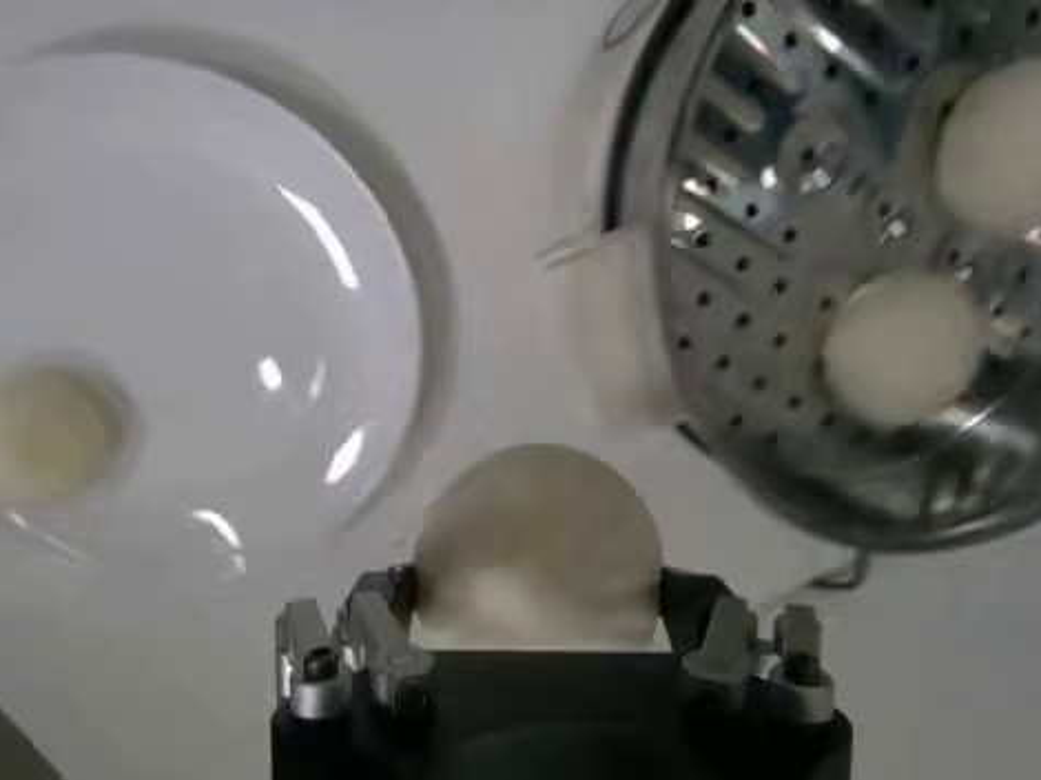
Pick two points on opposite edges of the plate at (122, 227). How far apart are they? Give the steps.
Physical size ≈ 31.1 cm
Edge pixels: (111, 560), (169, 62)
Size in the image = √((169 - 111)² + (560 - 62)²) = 501 px
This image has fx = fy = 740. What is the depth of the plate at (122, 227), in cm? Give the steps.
Distance = focal length · physical size / size in the image = 740 · 31.1 / 501 = 45.9 cm
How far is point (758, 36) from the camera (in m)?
0.32
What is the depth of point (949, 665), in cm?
68.7
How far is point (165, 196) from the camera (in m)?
0.42
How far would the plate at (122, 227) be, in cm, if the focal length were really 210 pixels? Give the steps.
Distance = focal length · physical size / size in the image = 210 · 31.1 / 501 = 13.0 cm
